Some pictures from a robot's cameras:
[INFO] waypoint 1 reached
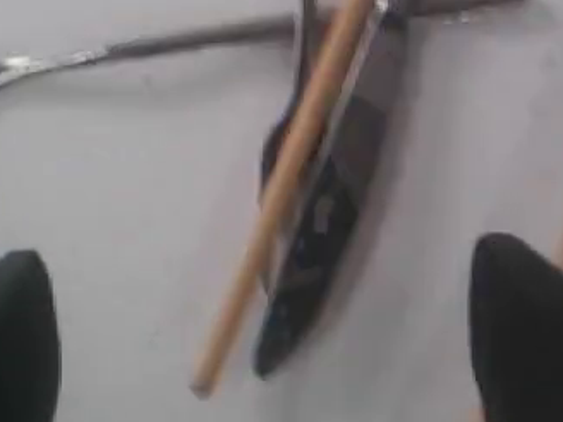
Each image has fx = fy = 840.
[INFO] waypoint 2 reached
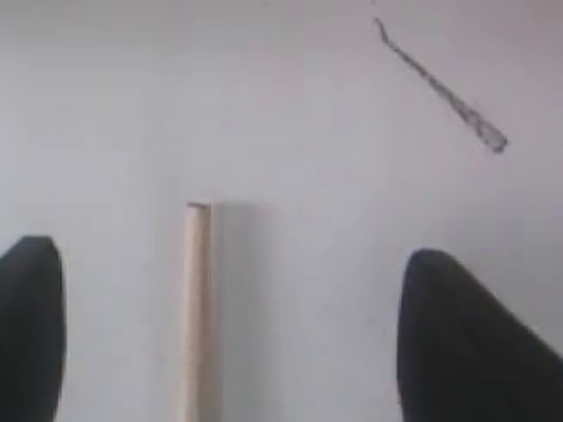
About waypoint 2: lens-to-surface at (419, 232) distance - 7.1 inches
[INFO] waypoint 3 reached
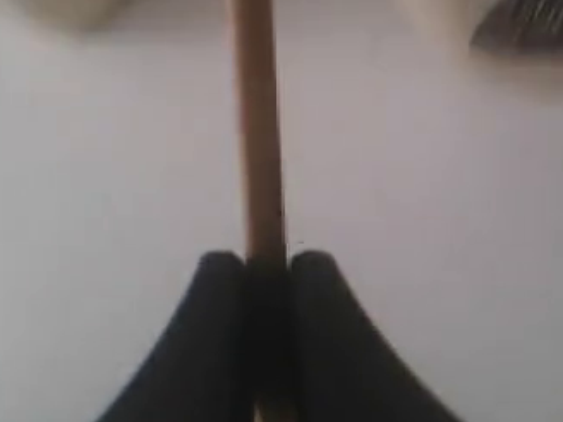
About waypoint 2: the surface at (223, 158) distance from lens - 6.9 inches
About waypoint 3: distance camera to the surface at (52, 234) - 17.4 inches
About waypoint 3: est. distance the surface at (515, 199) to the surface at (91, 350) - 8.0 inches
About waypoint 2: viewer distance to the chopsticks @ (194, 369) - 6.8 inches
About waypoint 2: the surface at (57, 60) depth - 6.7 inches
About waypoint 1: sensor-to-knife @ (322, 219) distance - 10.0 inches
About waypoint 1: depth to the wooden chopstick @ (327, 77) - 9.8 inches
